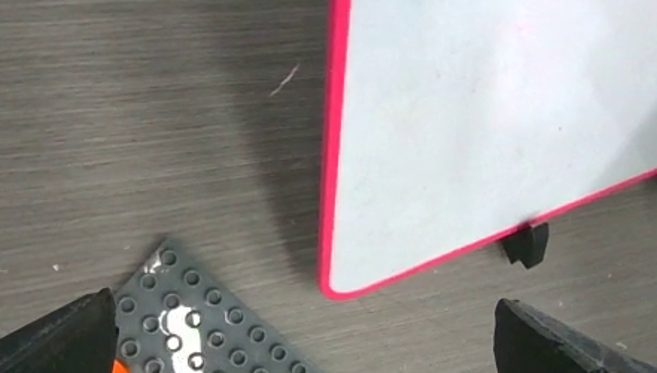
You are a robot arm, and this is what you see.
- Which of the spot at pixel (371, 300) and the spot at pixel (484, 166) is at the front, depth-wise?
= spot at pixel (484, 166)
- how about the spot at pixel (160, 218), is it farther than 6 inches from the camera
True or false?
= True.
- Work out how far the spot at pixel (160, 218) is from the spot at pixel (388, 109). (Unit: inches) Digits only.
= 5.8
- How far apart, point to point, are the spot at pixel (484, 166) and the spot at pixel (191, 100) (inches)? Digits only.
= 6.3
- So how far away from us is the spot at pixel (73, 109) in this picture (inches)? Digits only.
= 13.0
- Please verify whether the lens is less than 6 inches from the spot at pixel (191, 100). True or false?
= False.
